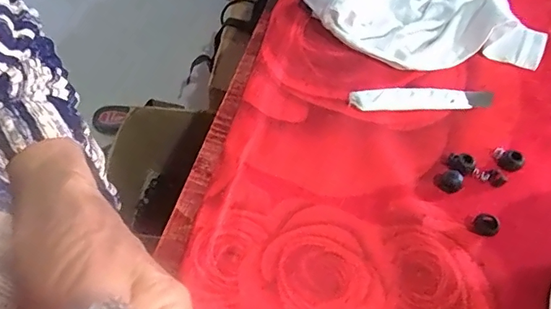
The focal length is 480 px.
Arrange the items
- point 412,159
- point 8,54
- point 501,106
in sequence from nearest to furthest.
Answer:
point 8,54 → point 412,159 → point 501,106

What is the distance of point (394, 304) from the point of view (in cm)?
28.8

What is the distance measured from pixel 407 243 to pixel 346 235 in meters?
0.039

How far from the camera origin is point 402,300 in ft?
0.949

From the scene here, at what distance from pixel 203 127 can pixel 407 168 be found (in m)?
0.502

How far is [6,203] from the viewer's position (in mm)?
219

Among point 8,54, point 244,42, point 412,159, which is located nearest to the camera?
point 8,54

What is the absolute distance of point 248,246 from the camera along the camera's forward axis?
0.303 metres

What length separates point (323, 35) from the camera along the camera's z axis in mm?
425

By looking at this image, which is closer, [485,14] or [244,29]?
[485,14]

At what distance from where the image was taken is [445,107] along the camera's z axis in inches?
15.32

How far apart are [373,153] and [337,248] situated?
0.277ft

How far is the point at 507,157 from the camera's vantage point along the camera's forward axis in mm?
351

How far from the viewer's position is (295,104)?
0.378 meters

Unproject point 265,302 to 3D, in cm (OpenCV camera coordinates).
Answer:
(-0.6, 8.6, 28.2)

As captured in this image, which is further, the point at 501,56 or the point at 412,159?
the point at 501,56

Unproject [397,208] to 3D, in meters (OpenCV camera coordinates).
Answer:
(0.082, 0.036, 0.324)

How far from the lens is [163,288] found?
0.690 ft

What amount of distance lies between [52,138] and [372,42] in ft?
0.868

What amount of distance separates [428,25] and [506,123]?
10.8cm

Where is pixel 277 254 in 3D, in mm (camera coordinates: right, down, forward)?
(1, 62, 301)

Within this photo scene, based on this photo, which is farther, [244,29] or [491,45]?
[244,29]

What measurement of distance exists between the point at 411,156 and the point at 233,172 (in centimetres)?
13.1
